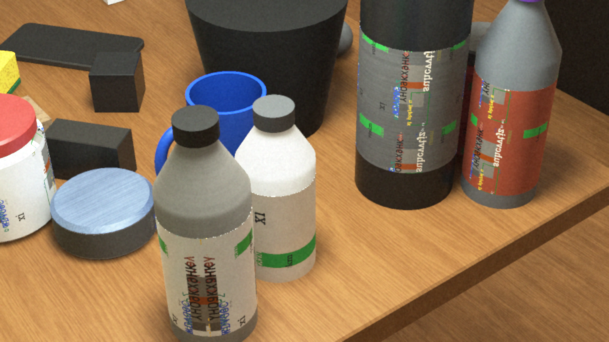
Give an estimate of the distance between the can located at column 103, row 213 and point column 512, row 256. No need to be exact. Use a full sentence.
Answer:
The direct distance between the can located at column 103, row 213 and point column 512, row 256 works out to 34 cm.
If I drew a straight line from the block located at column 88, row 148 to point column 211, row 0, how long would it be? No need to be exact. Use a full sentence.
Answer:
As the crow flies, the block located at column 88, row 148 to point column 211, row 0 is 17 cm.
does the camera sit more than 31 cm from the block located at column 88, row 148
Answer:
yes
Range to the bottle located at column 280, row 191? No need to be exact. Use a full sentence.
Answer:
The bottle located at column 280, row 191 lies at roughly 65 cm from the camera.
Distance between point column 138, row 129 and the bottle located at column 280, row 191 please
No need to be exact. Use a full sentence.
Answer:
The 3D distance between point column 138, row 129 and the bottle located at column 280, row 191 comes to 27 cm.
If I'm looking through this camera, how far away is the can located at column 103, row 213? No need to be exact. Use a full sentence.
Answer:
The distance between the lens and the can located at column 103, row 213 is 72 cm.
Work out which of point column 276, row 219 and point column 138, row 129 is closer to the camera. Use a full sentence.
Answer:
Point column 276, row 219 and point column 138, row 129 differ in depth, and the closer of them is point column 276, row 219.
